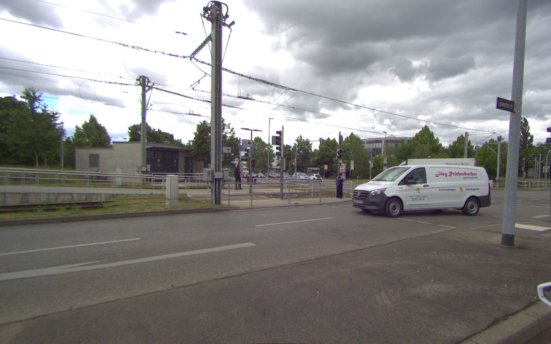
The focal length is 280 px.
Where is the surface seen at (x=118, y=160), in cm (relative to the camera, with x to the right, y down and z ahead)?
(-1578, -127, 2794)

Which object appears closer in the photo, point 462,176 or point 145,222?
point 145,222

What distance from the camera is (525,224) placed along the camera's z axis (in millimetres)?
8153

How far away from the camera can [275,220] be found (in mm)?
8390

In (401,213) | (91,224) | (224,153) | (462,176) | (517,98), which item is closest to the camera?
(517,98)

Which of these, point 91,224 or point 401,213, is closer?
point 91,224

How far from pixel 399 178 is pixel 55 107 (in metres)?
30.6

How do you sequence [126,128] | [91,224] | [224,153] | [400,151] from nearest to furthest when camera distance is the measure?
[91,224] → [224,153] → [126,128] → [400,151]

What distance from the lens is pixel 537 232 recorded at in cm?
730

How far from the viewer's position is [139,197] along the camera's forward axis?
13670 mm

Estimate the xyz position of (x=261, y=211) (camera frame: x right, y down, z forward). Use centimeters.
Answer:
(-56, 129, 998)

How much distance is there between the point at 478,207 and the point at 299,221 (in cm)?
754

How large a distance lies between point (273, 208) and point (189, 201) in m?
4.19

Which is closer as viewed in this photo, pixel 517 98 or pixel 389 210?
pixel 517 98

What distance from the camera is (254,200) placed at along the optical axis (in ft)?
44.8

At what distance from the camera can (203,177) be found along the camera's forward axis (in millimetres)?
11645

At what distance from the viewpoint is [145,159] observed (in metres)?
23.0

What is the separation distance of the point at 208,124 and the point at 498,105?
373 inches

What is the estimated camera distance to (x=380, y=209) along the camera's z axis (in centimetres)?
1127

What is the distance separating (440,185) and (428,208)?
1711 millimetres

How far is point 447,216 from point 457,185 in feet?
4.96

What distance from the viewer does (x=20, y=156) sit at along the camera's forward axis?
31522mm

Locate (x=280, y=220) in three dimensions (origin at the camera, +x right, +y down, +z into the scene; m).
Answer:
(0.09, 1.33, 8.38)
